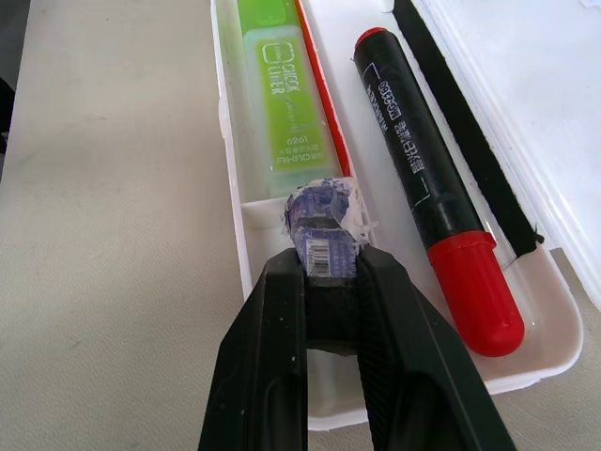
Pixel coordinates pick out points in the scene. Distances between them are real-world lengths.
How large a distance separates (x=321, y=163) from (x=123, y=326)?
0.262ft

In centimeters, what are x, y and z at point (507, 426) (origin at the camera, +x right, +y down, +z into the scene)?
(5.9, 5.5, 10.2)

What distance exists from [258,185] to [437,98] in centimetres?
7.8

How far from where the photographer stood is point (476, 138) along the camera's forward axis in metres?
0.13

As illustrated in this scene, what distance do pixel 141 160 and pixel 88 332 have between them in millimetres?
65

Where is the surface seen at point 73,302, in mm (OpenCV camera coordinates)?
(-71, 24, 120)

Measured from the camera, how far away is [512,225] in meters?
0.12

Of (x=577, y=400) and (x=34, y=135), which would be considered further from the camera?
(x=34, y=135)

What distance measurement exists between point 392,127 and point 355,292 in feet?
0.23

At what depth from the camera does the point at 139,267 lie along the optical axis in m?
0.12

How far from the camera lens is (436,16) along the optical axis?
0.15 m

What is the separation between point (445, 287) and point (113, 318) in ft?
0.34

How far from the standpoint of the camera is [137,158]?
0.14 metres

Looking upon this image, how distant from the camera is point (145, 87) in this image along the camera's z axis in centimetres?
16.1

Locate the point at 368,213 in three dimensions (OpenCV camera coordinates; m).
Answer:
(0.026, -0.005, 0.131)

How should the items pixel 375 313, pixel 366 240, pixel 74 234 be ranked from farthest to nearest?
pixel 74 234, pixel 366 240, pixel 375 313

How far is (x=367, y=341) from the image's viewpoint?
7.4 cm

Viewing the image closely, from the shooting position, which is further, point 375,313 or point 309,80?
point 309,80

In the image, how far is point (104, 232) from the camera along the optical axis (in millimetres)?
130

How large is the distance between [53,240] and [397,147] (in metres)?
0.12

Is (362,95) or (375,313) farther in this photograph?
(362,95)

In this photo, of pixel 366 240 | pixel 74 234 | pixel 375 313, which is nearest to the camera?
pixel 375 313

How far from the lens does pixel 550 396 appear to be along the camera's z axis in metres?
0.11
